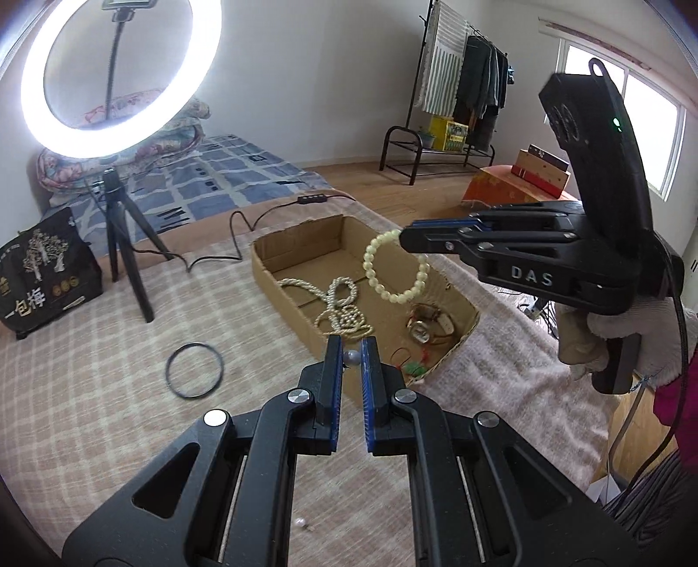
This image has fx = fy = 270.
Please give distance of the point at 481,99 from the point at 226,208. Use inches. Roughly is fine. Number only. Answer: 85
Which one is more in the foreground, the point at 228,464 or the point at 470,173? Answer: point at 228,464
Tell me the distance from the viewpoint to the point at 484,453. Use inches. Roughly is fine. Number only. Answer: 2
I'm wondering how far the point at 470,173 is from the point at 405,268. Use inches. Roughly is fine. Number only. Answer: 105
